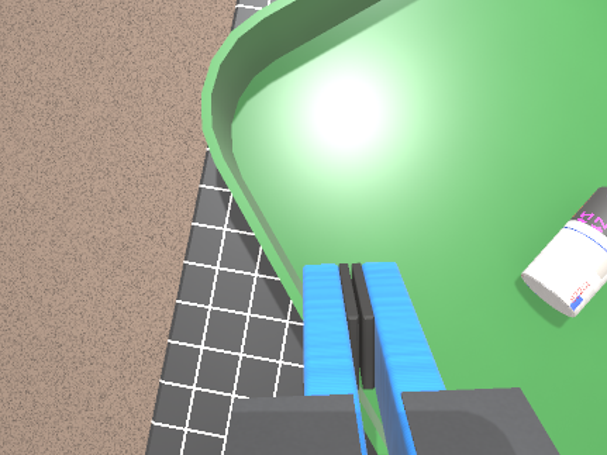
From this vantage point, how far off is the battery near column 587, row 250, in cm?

Maybe 22.2cm.

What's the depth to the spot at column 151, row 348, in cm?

Roughly 105.5cm from the viewpoint.

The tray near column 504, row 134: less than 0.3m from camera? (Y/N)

Y

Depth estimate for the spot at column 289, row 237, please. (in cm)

The camera is 25.4cm from the spot at column 289, row 237.

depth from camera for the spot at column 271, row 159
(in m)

About 0.256m.

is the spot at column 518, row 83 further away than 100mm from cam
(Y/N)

Y

